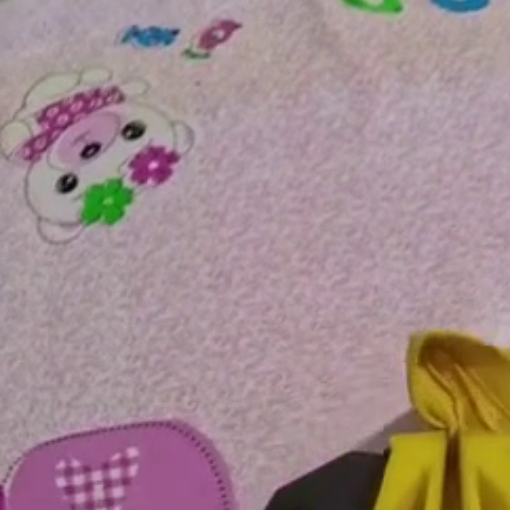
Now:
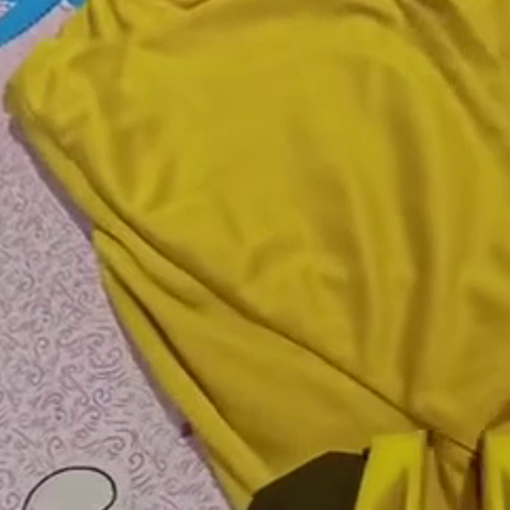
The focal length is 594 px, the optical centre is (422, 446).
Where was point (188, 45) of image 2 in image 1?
out of view
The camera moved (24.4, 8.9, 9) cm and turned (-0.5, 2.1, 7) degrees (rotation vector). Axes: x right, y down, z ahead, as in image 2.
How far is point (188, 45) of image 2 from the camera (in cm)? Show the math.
Match in image 1: out of view, so can't triangulate
Depth ≈ 19.0 cm
